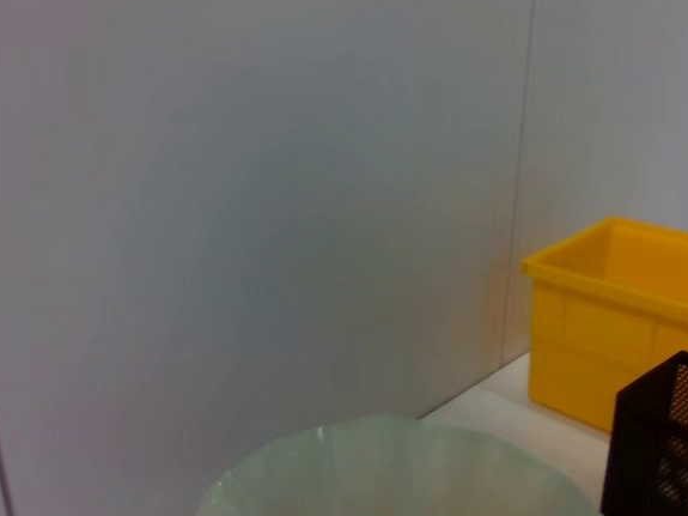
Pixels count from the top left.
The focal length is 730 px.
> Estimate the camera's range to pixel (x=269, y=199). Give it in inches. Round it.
15 in.
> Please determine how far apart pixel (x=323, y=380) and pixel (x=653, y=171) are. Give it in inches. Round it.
18 in.
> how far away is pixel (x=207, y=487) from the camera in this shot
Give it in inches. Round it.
16 in.
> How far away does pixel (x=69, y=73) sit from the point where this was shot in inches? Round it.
11 in.
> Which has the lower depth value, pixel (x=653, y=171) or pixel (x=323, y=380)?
Pixel (x=323, y=380).
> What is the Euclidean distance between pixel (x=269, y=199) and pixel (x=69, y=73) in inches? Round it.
5 in.
